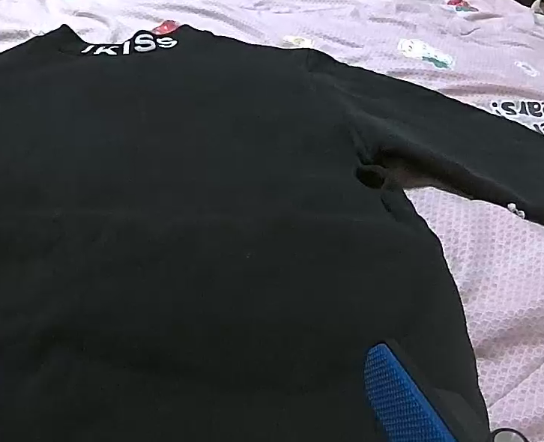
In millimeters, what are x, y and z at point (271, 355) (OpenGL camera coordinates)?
(1, -57, -192)

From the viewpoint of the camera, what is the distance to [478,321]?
21.3 cm

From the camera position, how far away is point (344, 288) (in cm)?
21.9

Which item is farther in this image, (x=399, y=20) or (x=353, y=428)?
(x=399, y=20)

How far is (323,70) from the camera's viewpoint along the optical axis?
394 mm

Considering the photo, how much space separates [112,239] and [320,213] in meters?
0.117

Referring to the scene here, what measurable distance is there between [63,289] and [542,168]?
1.127ft

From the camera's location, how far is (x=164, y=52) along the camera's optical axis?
0.399 metres

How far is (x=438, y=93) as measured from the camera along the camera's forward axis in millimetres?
388

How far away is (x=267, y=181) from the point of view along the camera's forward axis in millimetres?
281

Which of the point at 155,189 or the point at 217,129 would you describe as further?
the point at 217,129

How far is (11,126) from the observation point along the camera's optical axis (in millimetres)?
300

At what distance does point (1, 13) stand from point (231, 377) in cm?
56.9

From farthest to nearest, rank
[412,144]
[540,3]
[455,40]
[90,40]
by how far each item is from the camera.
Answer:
[540,3] → [455,40] → [90,40] → [412,144]

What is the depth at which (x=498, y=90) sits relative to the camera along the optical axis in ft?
1.331

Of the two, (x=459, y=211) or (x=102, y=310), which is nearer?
(x=102, y=310)

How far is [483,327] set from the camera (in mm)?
210

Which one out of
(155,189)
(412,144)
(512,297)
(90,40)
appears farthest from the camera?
(90,40)

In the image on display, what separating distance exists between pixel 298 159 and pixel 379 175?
0.175ft

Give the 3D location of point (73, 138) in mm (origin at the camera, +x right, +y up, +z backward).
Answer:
(-136, 58, -293)

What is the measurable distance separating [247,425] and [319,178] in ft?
0.538

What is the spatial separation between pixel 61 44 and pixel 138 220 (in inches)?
10.24

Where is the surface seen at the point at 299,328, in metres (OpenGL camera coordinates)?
(0.013, -0.048, -0.203)
